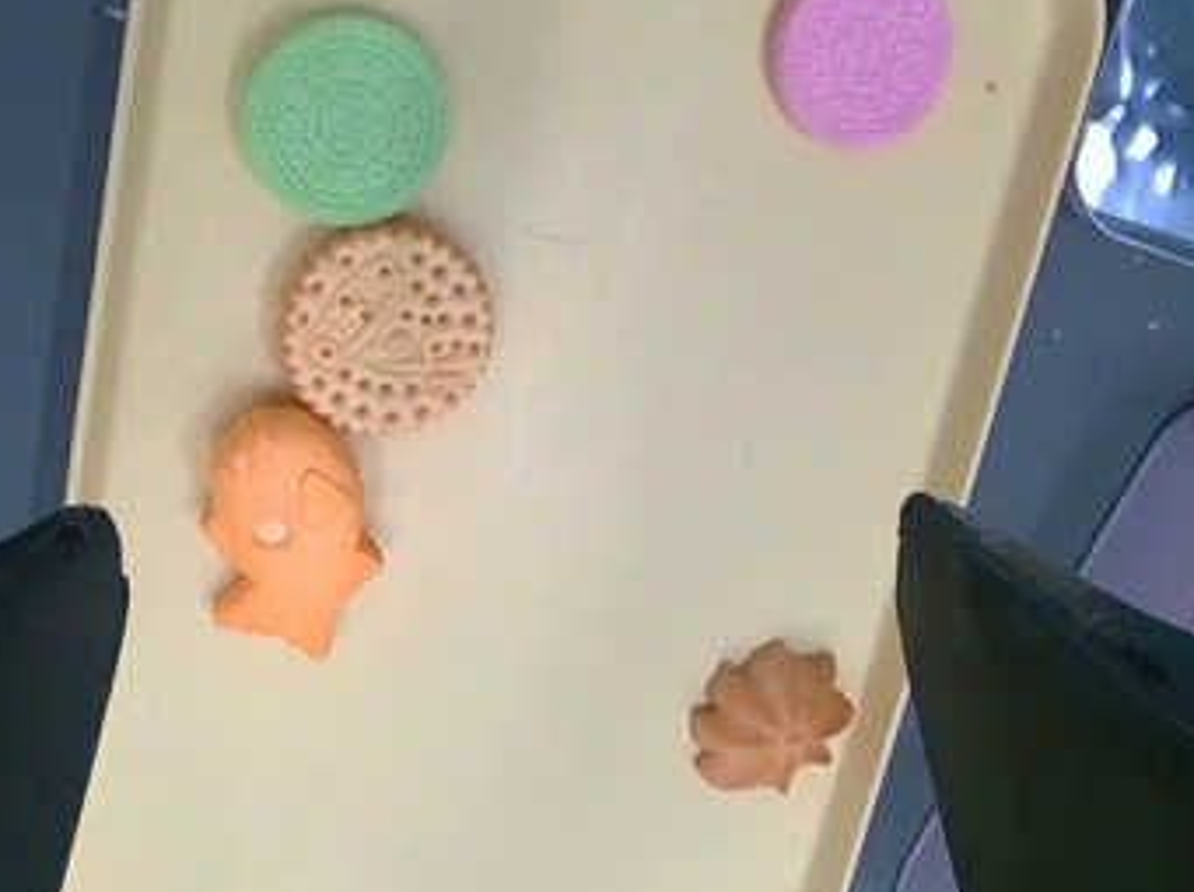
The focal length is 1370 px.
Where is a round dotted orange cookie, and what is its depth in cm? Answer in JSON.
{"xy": [386, 320], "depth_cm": 29.8}
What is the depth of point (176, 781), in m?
0.330
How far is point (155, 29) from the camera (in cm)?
27.7
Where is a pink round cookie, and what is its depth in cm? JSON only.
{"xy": [863, 26], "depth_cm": 31.2}
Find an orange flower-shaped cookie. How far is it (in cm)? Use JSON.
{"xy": [768, 715], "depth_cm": 35.9}
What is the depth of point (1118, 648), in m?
0.099
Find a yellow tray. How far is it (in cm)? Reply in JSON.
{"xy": [456, 820], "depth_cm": 35.4}
